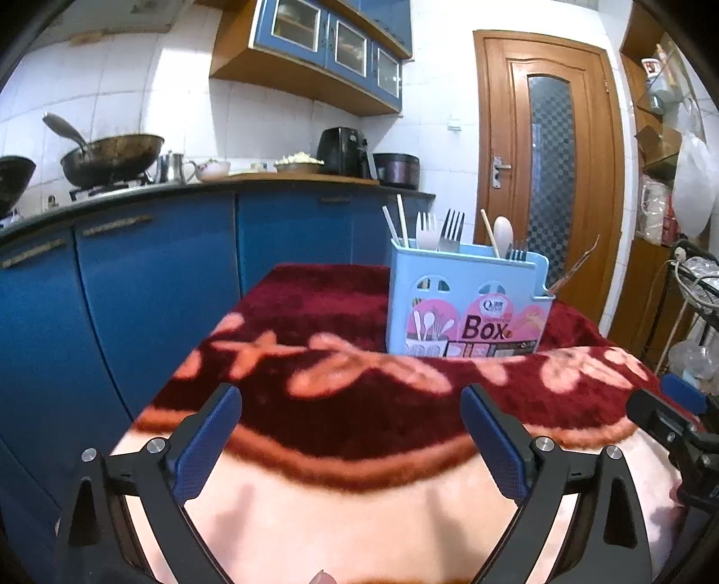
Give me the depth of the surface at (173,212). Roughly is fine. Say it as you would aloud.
forty-six centimetres
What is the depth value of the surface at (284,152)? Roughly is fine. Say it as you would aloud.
one hundred nineteen centimetres
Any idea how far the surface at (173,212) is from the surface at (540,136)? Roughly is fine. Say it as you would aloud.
one hundred sixty-four centimetres
